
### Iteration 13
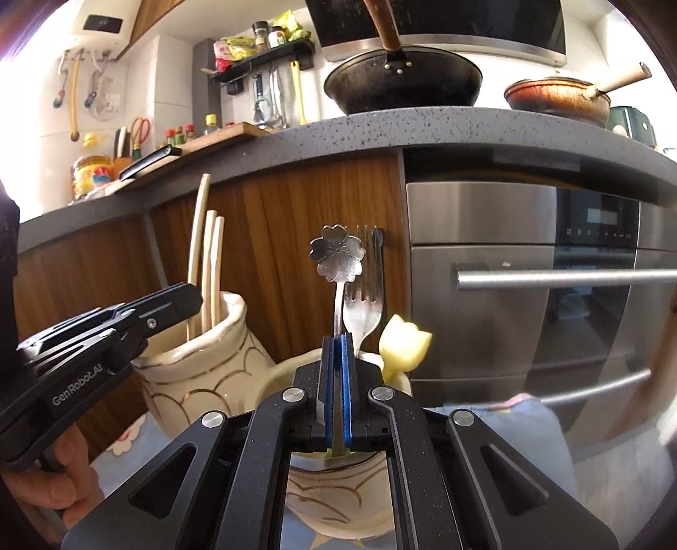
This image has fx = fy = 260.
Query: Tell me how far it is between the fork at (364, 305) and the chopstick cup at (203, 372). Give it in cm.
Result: ~9.5 centimeters
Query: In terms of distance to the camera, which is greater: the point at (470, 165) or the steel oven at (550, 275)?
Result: the point at (470, 165)

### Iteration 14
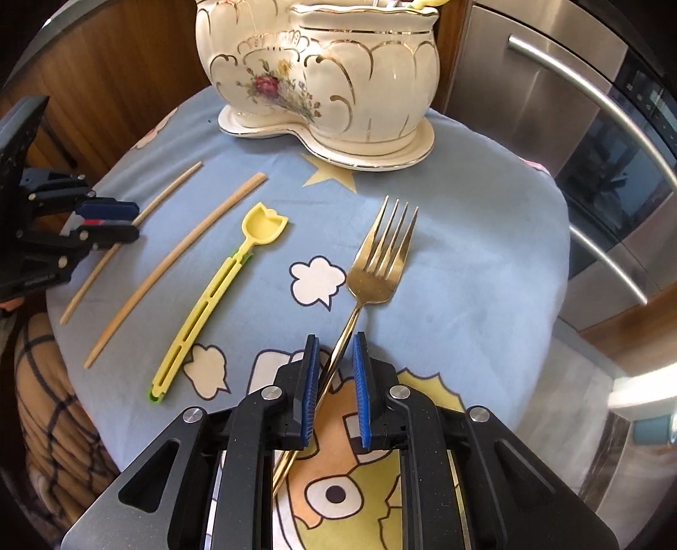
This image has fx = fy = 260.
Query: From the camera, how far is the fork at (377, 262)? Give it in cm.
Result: ~14.5 centimeters

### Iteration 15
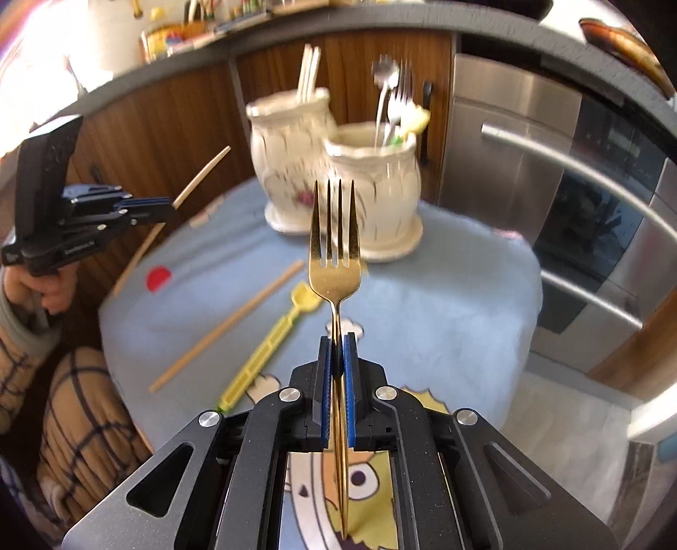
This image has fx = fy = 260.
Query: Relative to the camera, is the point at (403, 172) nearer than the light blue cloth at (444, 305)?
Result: yes
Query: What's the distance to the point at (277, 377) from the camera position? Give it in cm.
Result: ~18.9 centimeters
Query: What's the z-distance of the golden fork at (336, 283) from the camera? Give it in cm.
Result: ~14.7 centimeters

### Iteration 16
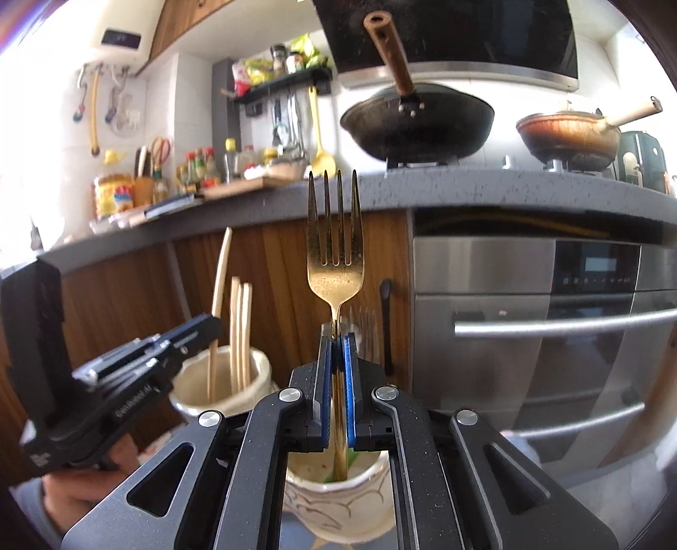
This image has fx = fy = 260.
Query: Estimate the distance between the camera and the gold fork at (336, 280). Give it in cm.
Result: ~15.1 centimeters
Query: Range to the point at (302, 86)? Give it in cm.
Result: ~76.6 centimeters
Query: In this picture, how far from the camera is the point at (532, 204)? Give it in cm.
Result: ~22.8 centimeters
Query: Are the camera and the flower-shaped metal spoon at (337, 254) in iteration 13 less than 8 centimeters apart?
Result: no
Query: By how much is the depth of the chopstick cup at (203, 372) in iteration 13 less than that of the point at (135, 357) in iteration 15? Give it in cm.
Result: 9.4 centimeters
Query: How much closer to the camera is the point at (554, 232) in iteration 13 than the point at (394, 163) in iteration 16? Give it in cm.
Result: 27.3 centimeters
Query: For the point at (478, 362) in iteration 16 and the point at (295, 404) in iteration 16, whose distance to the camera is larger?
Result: the point at (478, 362) in iteration 16
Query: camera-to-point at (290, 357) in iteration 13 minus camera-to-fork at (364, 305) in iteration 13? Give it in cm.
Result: ~27.6 centimeters
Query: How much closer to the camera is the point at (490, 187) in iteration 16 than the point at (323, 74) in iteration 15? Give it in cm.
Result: 12.5 centimeters
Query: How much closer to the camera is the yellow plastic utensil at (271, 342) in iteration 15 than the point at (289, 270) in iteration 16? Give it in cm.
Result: 18.5 centimeters
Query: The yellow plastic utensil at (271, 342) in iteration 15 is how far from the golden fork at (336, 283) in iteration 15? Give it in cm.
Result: ~9.2 centimeters
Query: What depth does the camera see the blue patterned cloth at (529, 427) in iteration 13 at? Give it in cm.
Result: ~16.2 centimeters
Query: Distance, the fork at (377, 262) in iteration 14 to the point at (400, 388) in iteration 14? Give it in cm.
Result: ~7.9 centimeters
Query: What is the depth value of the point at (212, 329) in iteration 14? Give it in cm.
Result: ~13.1 centimeters
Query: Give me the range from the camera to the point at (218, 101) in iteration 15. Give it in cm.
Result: ~44.3 centimeters
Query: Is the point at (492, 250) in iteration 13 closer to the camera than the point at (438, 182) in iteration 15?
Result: yes
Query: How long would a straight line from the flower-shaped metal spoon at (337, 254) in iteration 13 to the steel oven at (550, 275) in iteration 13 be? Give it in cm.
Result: ~26.4 centimeters
